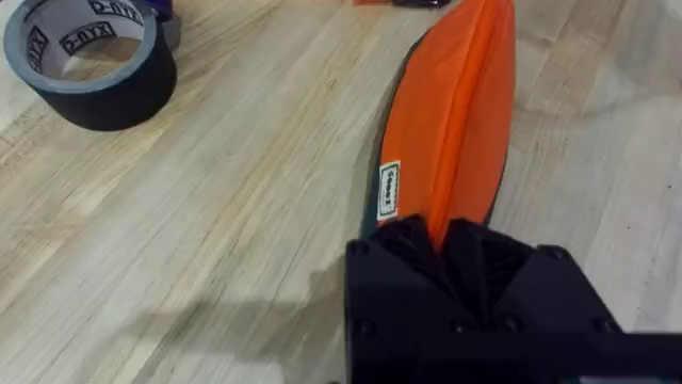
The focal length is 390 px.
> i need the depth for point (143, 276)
about 254 mm
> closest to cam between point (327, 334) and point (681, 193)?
point (327, 334)
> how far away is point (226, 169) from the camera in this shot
about 284 mm
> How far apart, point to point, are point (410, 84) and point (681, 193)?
about 260 mm
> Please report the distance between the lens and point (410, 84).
about 238 mm
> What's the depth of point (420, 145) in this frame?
about 212 mm
